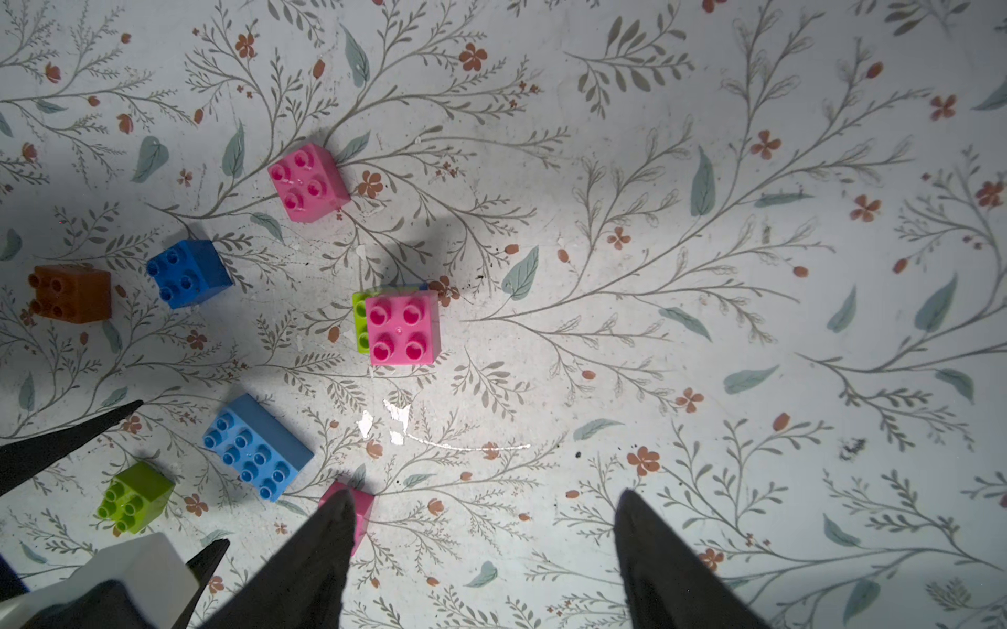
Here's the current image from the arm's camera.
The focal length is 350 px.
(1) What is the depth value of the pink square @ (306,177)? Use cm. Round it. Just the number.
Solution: 20
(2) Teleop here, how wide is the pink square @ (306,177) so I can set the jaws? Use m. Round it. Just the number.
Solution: 0.03
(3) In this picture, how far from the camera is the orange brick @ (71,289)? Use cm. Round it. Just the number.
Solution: 23
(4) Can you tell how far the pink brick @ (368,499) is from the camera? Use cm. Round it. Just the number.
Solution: 25
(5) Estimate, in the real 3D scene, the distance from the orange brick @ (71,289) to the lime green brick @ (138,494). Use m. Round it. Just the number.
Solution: 0.14
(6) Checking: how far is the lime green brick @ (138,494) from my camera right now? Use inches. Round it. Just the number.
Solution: 10
